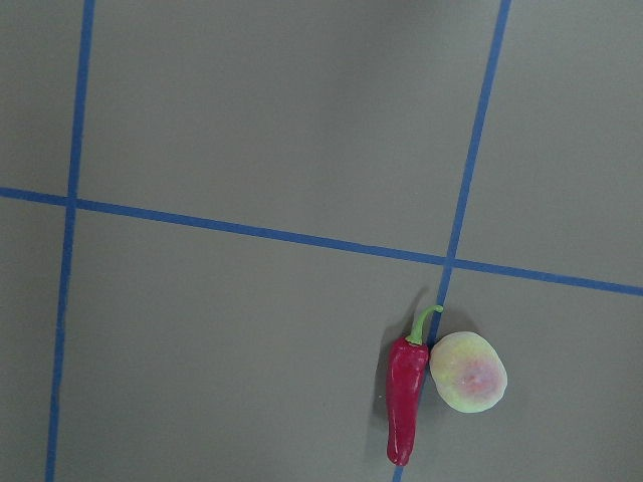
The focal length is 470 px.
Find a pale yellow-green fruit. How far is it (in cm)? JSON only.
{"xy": [467, 369], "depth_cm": 46.7}
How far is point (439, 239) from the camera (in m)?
0.504
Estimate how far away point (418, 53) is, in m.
0.466
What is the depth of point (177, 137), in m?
0.468
